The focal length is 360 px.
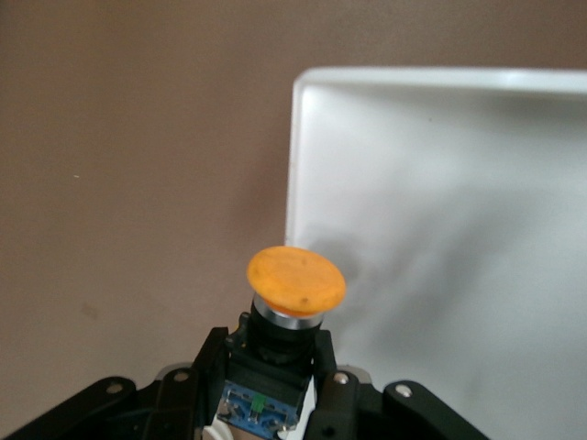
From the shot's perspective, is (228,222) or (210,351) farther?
(228,222)

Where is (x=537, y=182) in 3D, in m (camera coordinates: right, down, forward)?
(0.121, -0.019, 0.175)

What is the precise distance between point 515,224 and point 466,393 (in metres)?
0.10

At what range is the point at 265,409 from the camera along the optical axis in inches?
5.31

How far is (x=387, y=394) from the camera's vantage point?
107mm

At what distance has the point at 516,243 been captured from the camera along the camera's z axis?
18.5 cm

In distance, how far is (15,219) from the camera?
0.53 m

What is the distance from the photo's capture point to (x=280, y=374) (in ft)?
0.46

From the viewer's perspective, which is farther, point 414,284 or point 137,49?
point 137,49

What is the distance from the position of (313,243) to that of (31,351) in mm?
636

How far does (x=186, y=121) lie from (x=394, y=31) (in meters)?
0.24

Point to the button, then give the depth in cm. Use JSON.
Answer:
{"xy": [295, 280], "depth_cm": 14.1}

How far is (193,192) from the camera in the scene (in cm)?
44.5

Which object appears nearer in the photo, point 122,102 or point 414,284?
point 414,284

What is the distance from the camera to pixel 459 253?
19.6 centimetres

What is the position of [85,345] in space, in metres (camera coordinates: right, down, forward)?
(-0.342, 0.201, 0.572)

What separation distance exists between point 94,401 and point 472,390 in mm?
196

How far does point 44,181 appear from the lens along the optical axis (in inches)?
19.42
